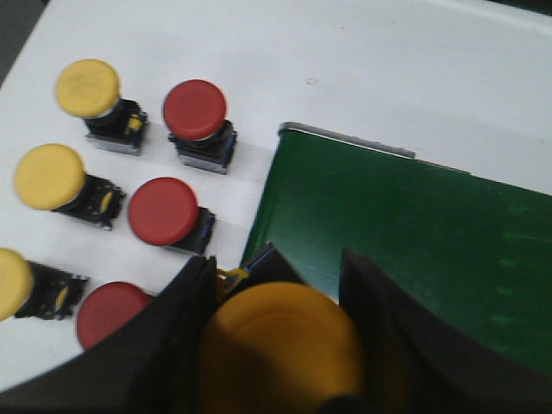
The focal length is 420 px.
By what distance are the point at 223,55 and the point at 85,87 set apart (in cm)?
12.3

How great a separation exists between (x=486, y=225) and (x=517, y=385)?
187mm

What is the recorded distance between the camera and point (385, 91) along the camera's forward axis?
331mm

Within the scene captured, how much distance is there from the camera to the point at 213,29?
0.35 m

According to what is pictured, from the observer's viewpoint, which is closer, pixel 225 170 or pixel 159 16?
pixel 225 170

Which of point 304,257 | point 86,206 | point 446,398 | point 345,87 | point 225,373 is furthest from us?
point 345,87

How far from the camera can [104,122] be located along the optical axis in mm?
269

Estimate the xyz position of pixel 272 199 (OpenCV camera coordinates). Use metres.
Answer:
(-0.003, 0.007, 0.237)

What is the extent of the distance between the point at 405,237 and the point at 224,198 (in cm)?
13.3

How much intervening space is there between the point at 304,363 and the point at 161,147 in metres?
0.25

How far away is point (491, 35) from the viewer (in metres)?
0.35

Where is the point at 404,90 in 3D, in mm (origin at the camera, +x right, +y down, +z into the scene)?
(100, -76, 331)

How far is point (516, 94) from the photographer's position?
0.33 meters

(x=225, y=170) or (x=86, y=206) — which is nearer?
(x=86, y=206)

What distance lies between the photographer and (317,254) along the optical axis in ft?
0.75

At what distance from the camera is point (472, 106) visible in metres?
0.33

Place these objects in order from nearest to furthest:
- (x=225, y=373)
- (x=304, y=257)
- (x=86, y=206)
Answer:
(x=225, y=373) → (x=304, y=257) → (x=86, y=206)

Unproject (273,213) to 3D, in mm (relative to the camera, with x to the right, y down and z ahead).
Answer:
(-2, 14, 234)

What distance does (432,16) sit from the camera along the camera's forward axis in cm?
35.2

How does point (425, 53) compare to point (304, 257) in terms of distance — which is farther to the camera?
point (425, 53)

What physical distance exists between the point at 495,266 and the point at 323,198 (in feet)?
0.32

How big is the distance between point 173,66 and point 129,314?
0.661 feet

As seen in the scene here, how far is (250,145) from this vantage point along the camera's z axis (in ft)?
1.04
